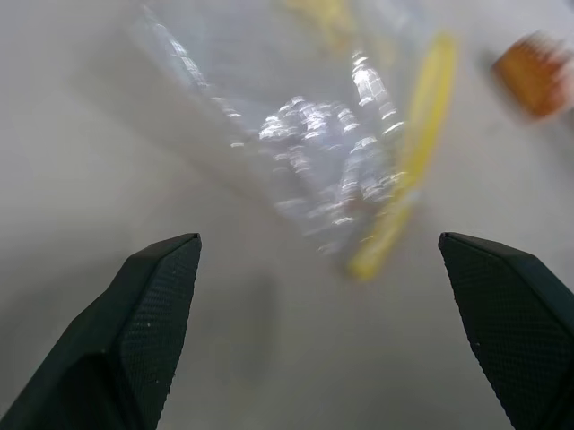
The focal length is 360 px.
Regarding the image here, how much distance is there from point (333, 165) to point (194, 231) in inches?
2.93

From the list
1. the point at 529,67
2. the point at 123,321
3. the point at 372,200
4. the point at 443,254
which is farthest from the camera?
the point at 529,67

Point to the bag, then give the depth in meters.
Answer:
[332, 153], 0.165 meters

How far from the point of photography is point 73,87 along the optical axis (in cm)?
12.2

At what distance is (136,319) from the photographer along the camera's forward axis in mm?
62

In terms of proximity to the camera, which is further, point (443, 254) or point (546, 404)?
point (443, 254)

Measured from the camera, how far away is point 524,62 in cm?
30.6

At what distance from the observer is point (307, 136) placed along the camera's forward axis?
16.1cm

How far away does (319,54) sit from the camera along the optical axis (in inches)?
7.72

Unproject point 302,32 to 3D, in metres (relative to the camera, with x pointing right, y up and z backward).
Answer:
(0.008, 0.105, -0.198)

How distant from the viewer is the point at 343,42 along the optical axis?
0.696ft

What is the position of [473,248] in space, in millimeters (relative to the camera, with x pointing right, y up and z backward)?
(45, -7, -87)

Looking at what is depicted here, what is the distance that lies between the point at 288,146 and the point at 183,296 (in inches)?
3.44

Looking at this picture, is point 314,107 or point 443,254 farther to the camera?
point 314,107

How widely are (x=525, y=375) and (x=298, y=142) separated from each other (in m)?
0.117

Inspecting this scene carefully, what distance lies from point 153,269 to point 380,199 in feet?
0.395

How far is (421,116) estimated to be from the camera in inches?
8.44

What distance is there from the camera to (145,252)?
7.7 centimetres
